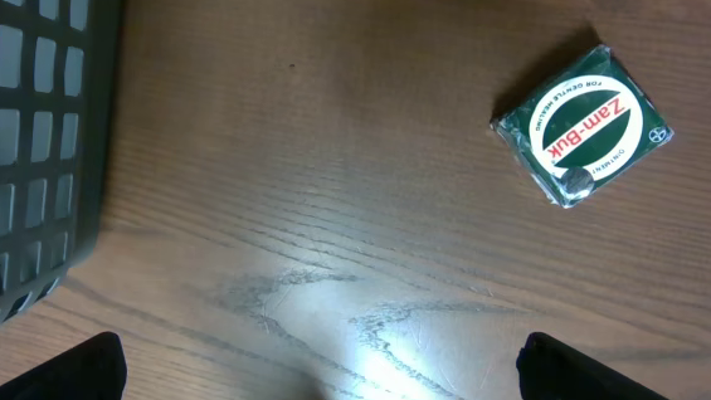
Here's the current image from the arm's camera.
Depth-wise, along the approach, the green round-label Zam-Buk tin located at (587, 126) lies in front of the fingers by 14.3cm.
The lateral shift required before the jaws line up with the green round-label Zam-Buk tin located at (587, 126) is 14.3cm to the right.
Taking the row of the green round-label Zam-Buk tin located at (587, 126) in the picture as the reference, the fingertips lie below it.
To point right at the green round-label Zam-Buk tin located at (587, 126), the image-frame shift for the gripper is up.
